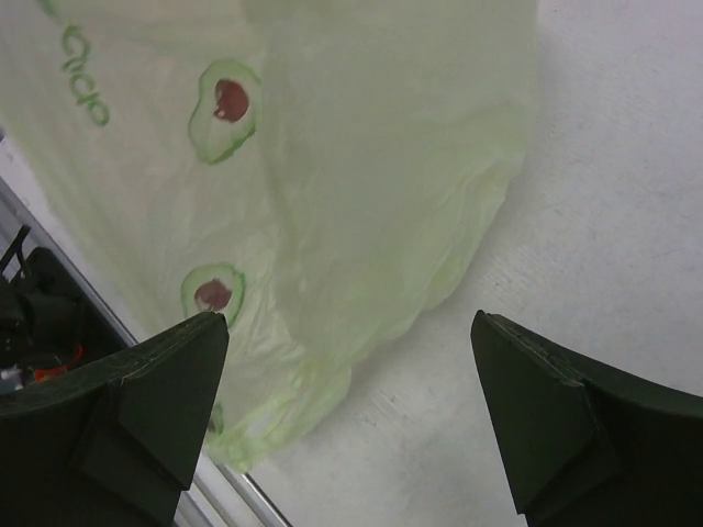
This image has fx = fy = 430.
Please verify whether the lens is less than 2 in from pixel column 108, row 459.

no

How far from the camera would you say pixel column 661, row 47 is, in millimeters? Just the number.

340

